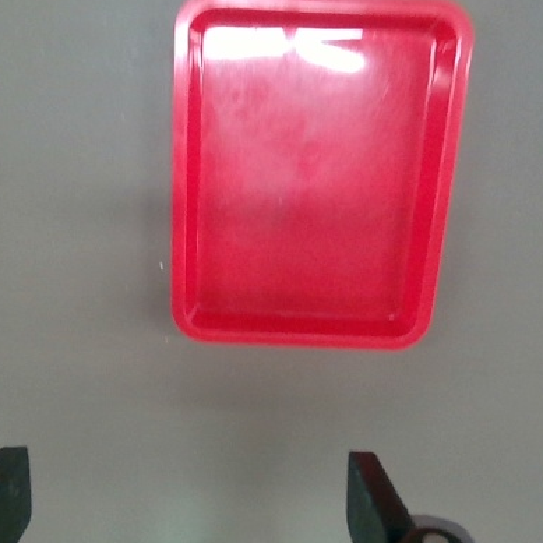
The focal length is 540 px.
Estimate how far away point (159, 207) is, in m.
0.55
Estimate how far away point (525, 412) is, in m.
0.60
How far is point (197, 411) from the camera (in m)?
0.62
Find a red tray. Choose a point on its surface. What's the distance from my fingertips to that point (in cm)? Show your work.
Where the fingertips would meet: at (194, 462), depth ≈ 16.4 cm
Red tray: at (320, 102), depth ≈ 51.6 cm
Forward = object depth - fingertip depth = 51.6 - 16.4 = 35.2 cm
Right of the fingertips ≈ 9.8 cm
Down from the fingertips ≈ -21.6 cm
Straight-line distance = √(forward² + right² + down²) = √(35.2² + 9.8² + (-21.6)²) = 42.4 cm
